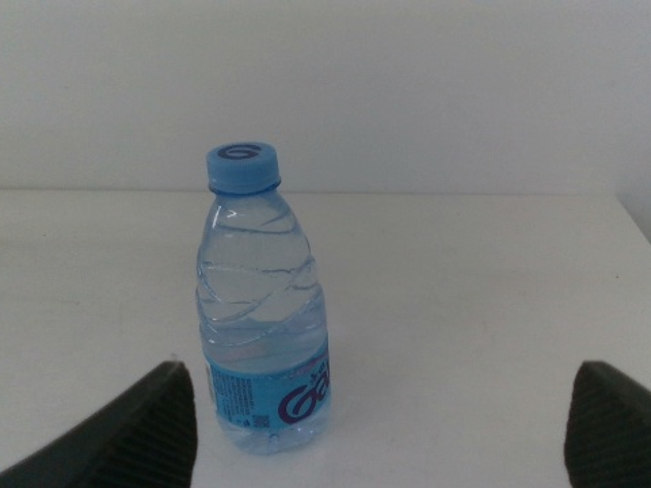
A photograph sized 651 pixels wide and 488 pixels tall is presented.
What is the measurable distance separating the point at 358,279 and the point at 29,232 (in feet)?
1.056

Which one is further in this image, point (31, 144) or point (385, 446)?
point (31, 144)

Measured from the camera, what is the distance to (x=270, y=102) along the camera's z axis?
0.610 metres

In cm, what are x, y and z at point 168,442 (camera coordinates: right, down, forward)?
(-2.7, 3.4, 10.5)

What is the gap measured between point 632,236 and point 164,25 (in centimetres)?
47.4

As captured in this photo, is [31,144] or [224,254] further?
[31,144]

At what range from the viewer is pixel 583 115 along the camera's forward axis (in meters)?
0.590

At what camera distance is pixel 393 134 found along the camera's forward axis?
0.615m

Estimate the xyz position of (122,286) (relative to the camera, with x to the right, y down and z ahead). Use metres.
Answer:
(-0.161, 0.034, 0.493)

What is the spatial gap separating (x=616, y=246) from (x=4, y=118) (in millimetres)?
610

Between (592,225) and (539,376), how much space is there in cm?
24.4

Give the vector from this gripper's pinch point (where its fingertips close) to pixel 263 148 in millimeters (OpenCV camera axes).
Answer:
(-38, -75, 156)

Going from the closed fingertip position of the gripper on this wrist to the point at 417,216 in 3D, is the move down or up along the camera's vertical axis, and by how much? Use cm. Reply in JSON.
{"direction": "up", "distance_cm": 6.0}

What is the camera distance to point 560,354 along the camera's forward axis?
0.404 meters

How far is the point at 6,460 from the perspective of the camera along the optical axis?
1.098 feet

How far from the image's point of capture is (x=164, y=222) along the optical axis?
600mm

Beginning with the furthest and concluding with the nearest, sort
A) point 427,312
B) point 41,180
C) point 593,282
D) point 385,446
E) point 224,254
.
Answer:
1. point 41,180
2. point 593,282
3. point 427,312
4. point 385,446
5. point 224,254

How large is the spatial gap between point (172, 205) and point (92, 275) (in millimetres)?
147

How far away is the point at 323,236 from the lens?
0.565 meters

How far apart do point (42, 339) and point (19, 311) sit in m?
0.049

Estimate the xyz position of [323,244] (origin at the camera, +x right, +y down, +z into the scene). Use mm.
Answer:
(-2, 1, 551)

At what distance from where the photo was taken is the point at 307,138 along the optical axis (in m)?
0.626

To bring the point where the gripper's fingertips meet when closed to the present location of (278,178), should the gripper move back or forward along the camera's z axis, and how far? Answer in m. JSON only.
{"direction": "forward", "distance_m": 0.159}

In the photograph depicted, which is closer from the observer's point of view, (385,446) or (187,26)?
(385,446)

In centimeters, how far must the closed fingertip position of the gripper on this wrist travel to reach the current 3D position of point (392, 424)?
24.4

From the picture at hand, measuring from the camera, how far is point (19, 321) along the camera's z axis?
0.452 m

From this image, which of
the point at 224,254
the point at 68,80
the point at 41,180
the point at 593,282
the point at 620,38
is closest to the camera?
the point at 224,254
